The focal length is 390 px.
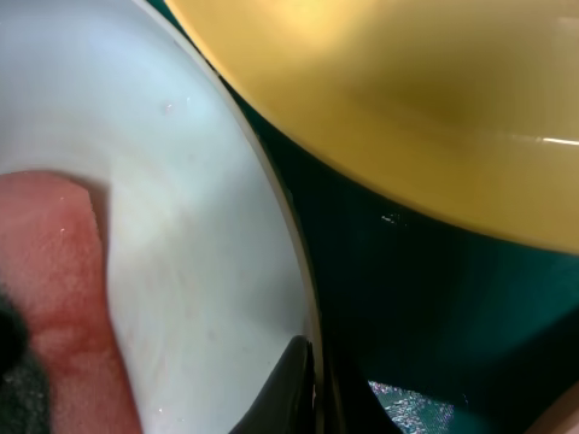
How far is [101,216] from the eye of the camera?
4.77 inches

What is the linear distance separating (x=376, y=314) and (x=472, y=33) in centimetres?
6.6

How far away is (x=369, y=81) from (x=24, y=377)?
0.413ft

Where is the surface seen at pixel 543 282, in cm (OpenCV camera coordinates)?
(5.6, 1.4, 8.2)

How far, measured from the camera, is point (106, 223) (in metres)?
0.121

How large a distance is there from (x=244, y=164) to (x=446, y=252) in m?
0.053

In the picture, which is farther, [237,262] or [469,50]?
[237,262]

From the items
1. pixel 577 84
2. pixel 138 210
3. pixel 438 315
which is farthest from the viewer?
pixel 138 210

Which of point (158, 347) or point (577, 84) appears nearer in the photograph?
point (577, 84)

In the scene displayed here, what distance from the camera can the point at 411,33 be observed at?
7.7 centimetres

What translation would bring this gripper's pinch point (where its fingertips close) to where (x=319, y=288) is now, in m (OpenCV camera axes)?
(0.001, -0.016, 0.006)

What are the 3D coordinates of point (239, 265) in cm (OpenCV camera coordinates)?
(-1.3, 1.3, 10.4)

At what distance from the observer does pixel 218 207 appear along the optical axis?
10.3 cm

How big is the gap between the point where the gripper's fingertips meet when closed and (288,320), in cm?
1.2

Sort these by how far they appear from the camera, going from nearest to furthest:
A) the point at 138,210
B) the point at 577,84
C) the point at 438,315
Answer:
the point at 577,84
the point at 438,315
the point at 138,210

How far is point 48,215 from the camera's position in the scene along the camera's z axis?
122 millimetres

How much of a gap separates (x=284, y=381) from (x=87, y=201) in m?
0.086

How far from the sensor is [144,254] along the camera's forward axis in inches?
4.60

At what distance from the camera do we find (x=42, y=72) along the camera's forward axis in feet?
0.382

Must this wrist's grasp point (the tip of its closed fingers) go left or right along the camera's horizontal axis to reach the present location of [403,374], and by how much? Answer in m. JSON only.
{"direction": "right", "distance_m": 0.023}

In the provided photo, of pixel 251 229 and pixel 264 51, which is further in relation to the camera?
pixel 251 229

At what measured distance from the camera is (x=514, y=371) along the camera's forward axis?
0.287 ft

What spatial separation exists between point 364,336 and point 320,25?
75mm

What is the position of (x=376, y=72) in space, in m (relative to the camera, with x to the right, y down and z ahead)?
(0.018, -0.030, 0.081)

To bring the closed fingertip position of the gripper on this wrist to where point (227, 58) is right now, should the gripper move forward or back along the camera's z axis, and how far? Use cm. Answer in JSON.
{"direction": "back", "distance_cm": 2.1}

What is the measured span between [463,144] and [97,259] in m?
0.109

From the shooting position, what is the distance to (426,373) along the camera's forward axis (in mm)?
95
